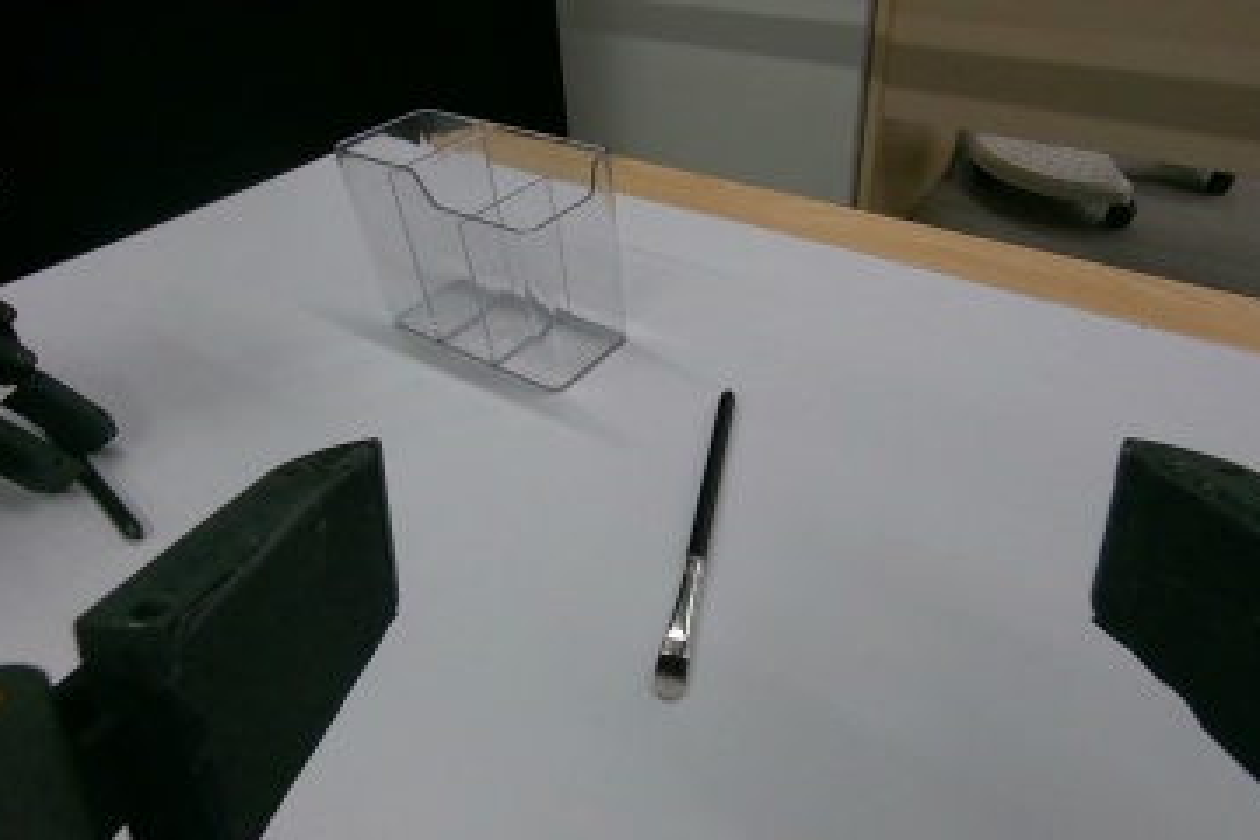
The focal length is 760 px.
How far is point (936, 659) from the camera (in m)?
0.249
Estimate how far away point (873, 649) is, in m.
0.253
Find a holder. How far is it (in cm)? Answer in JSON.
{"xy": [470, 239], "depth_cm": 33.4}
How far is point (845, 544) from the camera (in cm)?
28.9
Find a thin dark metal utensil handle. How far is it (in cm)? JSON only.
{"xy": [722, 404], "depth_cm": 34.6}
